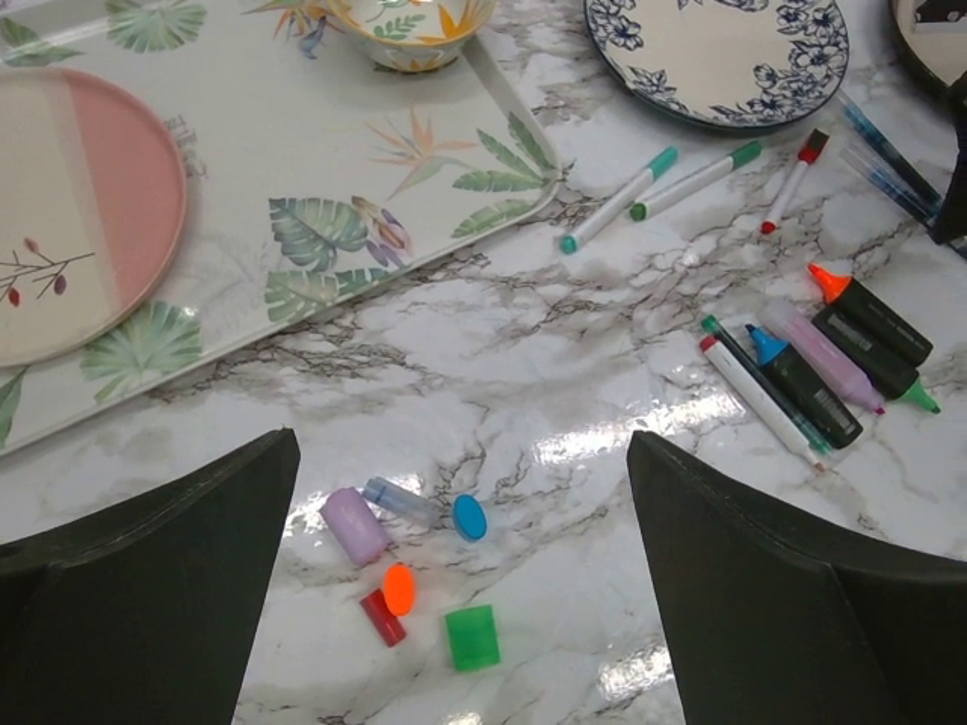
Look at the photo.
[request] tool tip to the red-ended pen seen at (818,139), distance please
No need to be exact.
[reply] I'd put it at 447 mm.
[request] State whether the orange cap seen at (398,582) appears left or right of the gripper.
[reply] Looks like left.
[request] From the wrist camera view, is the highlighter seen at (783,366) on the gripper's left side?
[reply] No.
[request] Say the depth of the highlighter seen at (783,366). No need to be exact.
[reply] Roughly 385 mm from the viewpoint.
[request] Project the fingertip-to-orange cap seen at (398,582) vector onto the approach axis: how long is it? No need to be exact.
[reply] Close to 35 mm.
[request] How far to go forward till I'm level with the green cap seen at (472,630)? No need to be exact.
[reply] Around 16 mm to go.
